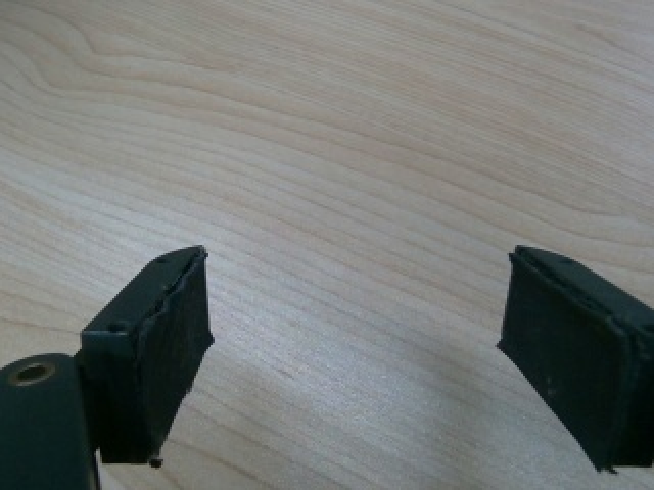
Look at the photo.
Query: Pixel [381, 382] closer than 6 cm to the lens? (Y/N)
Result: N.
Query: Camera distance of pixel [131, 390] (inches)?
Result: 2.5 in.
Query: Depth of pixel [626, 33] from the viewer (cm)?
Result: 19.5 cm.
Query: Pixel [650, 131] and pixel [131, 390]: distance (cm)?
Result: 19.3 cm.
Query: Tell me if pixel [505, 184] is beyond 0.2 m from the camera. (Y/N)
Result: N.
